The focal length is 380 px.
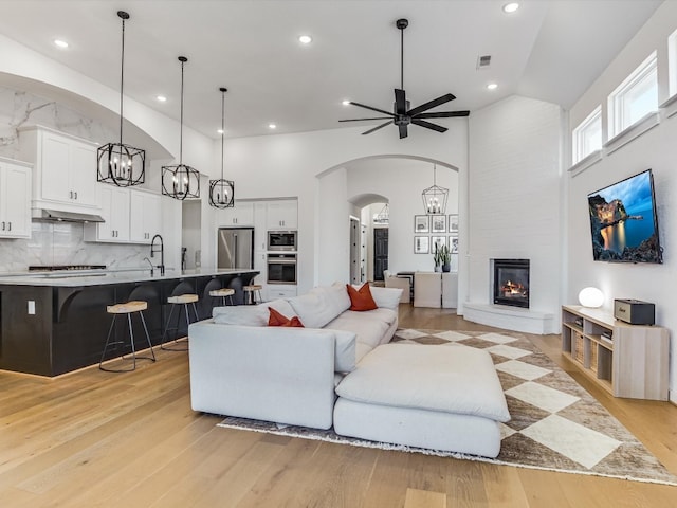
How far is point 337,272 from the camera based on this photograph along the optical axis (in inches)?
358

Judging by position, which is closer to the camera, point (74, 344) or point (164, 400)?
point (164, 400)

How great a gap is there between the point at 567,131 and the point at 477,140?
147cm

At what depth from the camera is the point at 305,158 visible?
775cm

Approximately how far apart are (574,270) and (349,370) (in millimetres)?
4191

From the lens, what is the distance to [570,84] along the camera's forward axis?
4840 millimetres

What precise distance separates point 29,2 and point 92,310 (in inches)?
125

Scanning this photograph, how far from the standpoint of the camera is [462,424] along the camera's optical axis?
2.16 meters

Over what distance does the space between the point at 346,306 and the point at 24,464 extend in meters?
3.36

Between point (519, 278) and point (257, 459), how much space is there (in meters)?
5.22

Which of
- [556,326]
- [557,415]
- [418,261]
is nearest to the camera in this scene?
[557,415]

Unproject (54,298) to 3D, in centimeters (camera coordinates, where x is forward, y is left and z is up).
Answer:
(355, 266, -42)

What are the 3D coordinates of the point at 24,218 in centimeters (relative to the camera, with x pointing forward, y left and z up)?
(505, 418, 47)

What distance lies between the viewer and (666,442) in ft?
7.77

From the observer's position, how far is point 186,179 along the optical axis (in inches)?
190

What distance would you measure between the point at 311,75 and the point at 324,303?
331cm

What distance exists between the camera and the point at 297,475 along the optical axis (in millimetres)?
2002

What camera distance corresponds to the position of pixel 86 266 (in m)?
6.22

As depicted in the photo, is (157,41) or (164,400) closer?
(164,400)

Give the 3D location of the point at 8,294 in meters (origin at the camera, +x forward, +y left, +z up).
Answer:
(3.72, 3.23, -0.40)

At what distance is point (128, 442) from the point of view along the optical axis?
7.67ft

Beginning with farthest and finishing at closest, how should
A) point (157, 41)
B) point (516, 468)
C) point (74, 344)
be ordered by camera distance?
point (157, 41) → point (74, 344) → point (516, 468)

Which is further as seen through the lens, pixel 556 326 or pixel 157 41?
pixel 556 326
